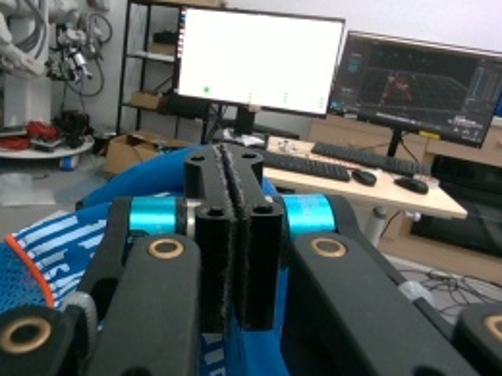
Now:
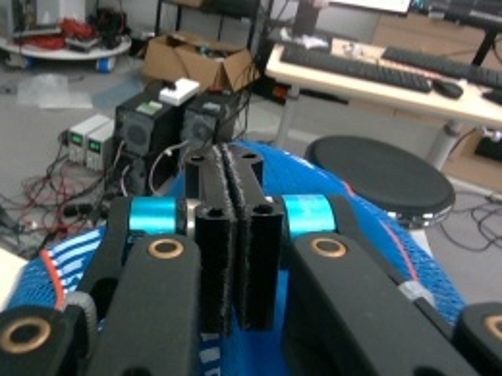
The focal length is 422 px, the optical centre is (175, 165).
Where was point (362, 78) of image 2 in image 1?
[291, 170]
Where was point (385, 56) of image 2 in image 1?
[313, 151]
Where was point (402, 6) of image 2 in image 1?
[321, 109]
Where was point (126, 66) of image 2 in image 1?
[89, 164]
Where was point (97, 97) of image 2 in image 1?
[60, 193]
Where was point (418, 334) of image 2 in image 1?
on the gripper
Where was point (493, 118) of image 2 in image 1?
[402, 201]
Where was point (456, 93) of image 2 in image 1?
[371, 181]
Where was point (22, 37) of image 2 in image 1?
out of view
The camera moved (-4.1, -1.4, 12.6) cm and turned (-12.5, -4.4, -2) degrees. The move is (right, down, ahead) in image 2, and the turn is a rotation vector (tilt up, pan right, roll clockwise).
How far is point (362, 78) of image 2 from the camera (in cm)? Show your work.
Match in image 1: (291, 170)
Lens distortion: small
Without the rotation = (291, 170) rotated by (12.5, 4.4, 2) degrees = (331, 80)
Disparity in x = 331 - 362 = -31 px
Pixels from centre = 331 - 175 = 156 px
Depth = (focal length · move right - pixels from centre · move ahead) / disparity = (422 · (-4.1) - 156 · 12.6) / (-31) = (-1730.2 - 1965.6) / (-31) = -3695.8 / (-31) = 119.2 cm
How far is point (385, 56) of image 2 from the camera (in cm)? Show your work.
Match in image 1: (313, 151)
Lens distortion: small
Without the rotation = (313, 151) rotated by (12.5, 4.4, 2) degrees = (357, 61)
Disparity in x = 357 - 385 = -28 px
Pixels from centre = 357 - 175 = 182 px
Depth = (focal length · move right - pixels from centre · move ahead) / disparity = (422 · (-4.1) - 182 · 12.6) / (-28) = (-1730.2 - 2293.2) / (-28) = -4023.4 / (-28) = 143.7 cm
